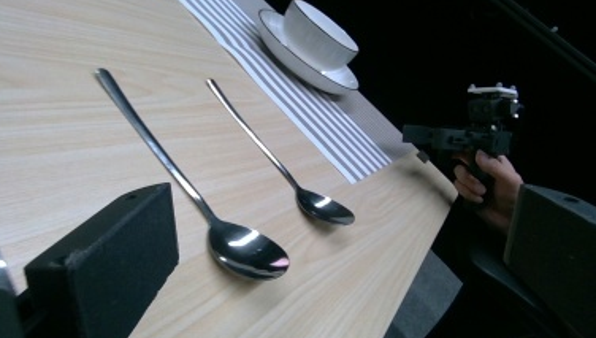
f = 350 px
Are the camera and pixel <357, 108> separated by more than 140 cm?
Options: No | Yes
No
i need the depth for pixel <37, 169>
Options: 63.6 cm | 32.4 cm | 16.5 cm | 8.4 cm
16.5 cm
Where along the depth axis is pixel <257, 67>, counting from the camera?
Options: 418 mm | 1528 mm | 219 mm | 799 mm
418 mm
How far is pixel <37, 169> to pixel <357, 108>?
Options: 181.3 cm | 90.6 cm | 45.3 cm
45.3 cm
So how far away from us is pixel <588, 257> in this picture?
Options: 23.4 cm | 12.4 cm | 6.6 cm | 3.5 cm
6.6 cm
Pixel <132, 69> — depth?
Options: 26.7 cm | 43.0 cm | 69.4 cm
26.7 cm
